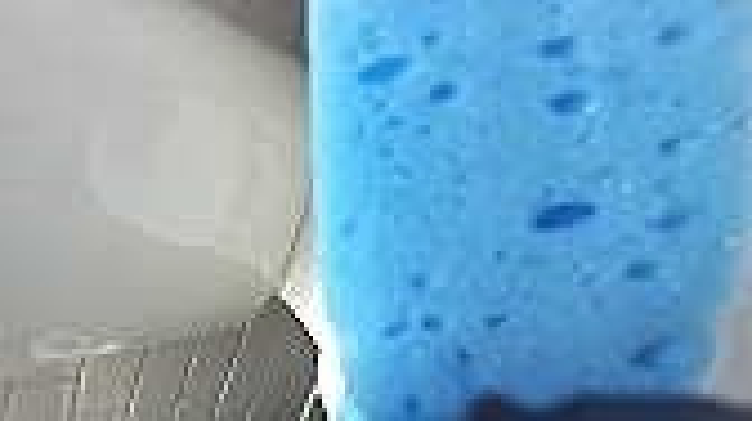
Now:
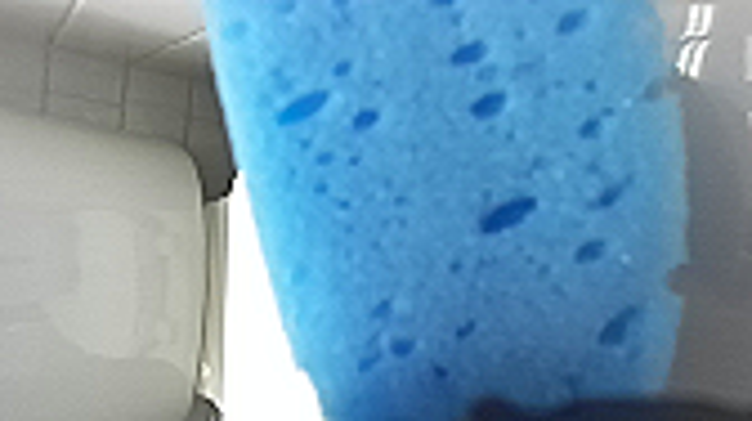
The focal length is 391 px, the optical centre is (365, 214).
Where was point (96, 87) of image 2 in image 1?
out of view
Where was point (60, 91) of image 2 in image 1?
out of view
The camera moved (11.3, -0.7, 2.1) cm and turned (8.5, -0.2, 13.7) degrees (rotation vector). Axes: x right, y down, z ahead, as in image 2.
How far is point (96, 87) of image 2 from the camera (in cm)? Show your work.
Same point in image 1: out of view, so can't triangulate
Estimated depth ≈ 49.2 cm
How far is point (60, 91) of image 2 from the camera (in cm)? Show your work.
Same point in image 1: out of view, so can't triangulate
Estimated depth ≈ 47.4 cm
